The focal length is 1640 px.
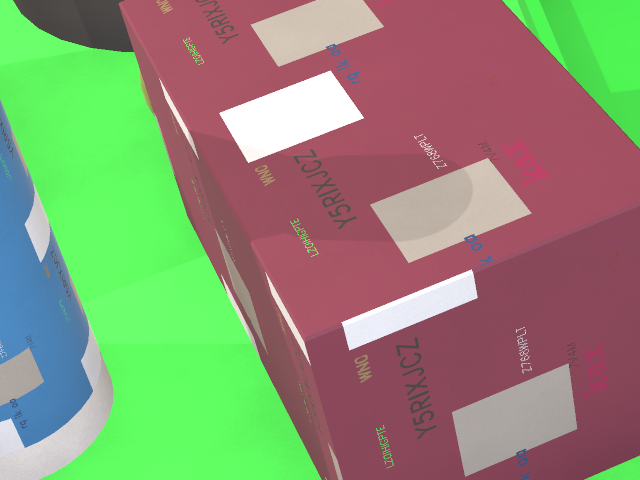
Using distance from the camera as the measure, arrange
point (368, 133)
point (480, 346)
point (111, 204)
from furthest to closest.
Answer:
point (111, 204)
point (368, 133)
point (480, 346)

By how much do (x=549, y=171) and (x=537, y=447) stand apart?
3.14 inches

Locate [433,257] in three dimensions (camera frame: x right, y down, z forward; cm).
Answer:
(2.9, 0.4, 41.4)

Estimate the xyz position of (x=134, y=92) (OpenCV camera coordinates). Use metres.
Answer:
(-0.075, -0.059, 0.662)

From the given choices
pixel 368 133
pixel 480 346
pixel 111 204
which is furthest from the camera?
pixel 111 204

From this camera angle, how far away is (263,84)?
1.589 feet

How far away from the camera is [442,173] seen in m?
0.438

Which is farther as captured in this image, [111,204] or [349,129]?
[111,204]

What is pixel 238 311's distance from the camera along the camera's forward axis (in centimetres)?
54.3

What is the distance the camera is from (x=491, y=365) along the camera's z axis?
43.0cm

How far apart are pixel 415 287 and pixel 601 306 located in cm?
5.6

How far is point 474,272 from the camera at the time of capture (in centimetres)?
40.8

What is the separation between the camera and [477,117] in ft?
1.487

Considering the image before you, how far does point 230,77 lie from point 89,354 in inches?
3.88

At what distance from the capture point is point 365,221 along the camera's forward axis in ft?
1.409

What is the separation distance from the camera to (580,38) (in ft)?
2.055

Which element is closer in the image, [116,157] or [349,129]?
[349,129]

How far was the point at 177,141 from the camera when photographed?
0.521m

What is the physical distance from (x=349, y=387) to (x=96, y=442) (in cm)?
13.3

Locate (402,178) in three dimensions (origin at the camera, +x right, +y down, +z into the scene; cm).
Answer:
(2.2, -1.6, 44.0)

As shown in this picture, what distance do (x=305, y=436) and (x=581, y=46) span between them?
0.215 m

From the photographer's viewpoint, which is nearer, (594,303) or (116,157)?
(594,303)
